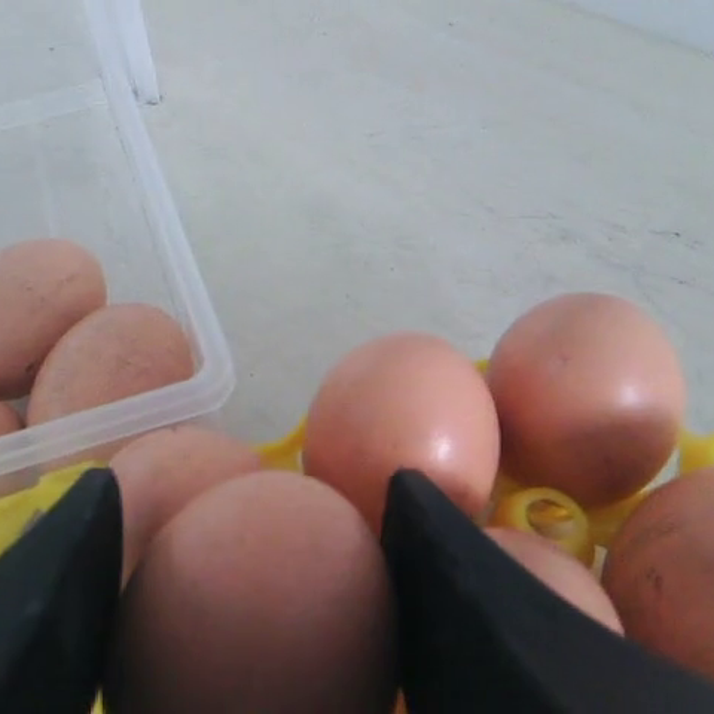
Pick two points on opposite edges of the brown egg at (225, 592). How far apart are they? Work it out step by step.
Real size ≈ 3.7 cm
Opposite edges: (125, 592), (391, 592)
Size in the image = 391 - 125 = 266 px
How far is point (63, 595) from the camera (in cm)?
8.7
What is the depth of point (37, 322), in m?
0.213
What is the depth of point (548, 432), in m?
0.160
